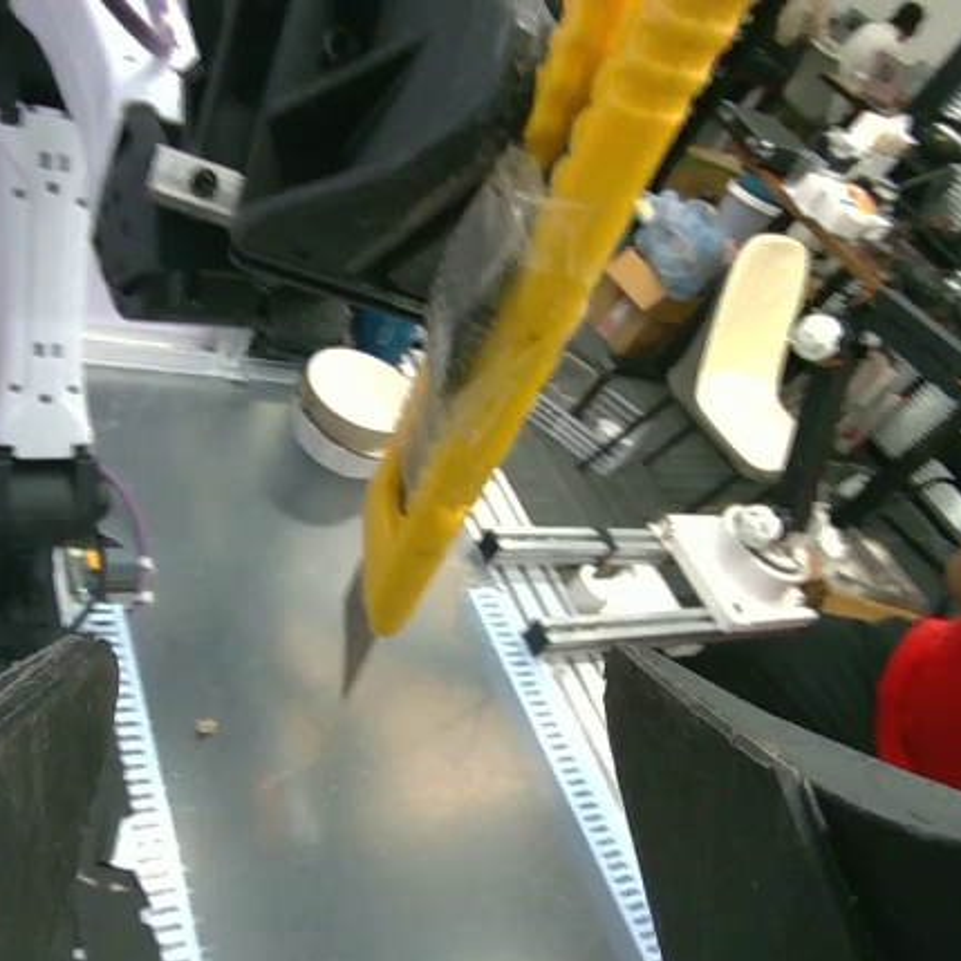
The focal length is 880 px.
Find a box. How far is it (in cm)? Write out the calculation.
Position in the image: (635, 314)
Endpoints: (610, 343), (657, 280)
Span in pixels = sqrt((657 - 610)^2 + (343 - 280)^2) = 79 px
Actual span: about 28.7 cm
Depth = focal length * actual span / span in pixels = 880 * 28.7 / 79 = 319.7 cm
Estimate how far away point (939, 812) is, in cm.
7.3
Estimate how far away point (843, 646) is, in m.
1.108
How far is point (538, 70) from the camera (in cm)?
9.6
